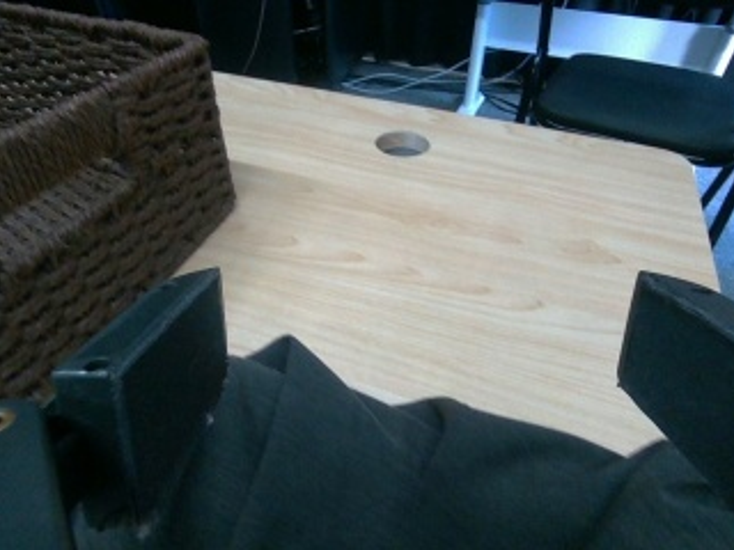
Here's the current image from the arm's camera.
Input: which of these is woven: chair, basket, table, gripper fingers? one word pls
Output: basket
Input: From this vantage point, how far off is the spot at pixel (592, 326)?
Output: About 29.1 cm.
Input: Where along the depth axis is the cloth @ (439, 470), counting from the camera?
Output: 17.9 cm, roughly.
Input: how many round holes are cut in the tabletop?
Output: just one
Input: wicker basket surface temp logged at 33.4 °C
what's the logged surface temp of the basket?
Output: 33.4 °C
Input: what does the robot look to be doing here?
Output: It seems to be handling dark fabric on a table, maybe to put it in the basket or fold it.
